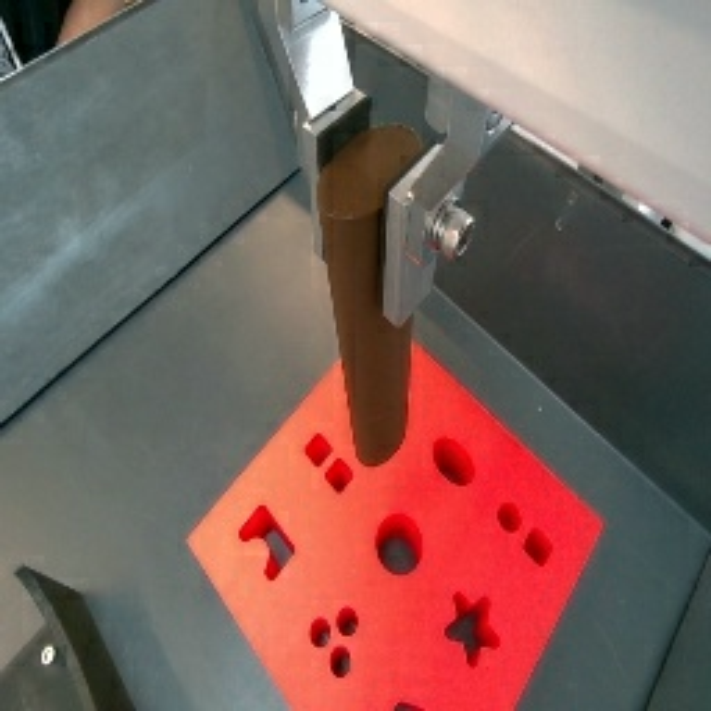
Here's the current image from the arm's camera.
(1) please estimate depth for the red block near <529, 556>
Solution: 32.3 centimeters.
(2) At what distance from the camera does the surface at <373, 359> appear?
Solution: 16.3 centimeters.
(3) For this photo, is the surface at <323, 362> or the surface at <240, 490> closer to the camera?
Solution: The surface at <240, 490>.
